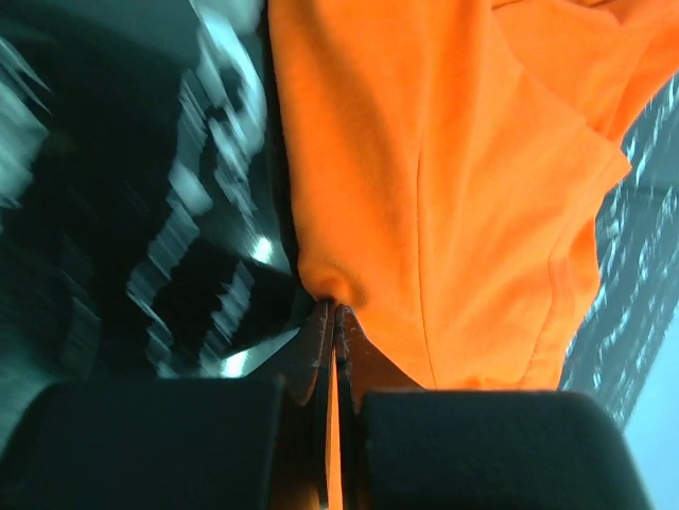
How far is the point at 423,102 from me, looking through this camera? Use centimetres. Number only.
14.2
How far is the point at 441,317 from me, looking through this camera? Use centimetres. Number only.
19.5
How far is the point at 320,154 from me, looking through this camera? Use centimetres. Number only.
12.6
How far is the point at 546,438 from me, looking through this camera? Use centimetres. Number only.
3.1
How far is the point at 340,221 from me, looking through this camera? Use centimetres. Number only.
13.6
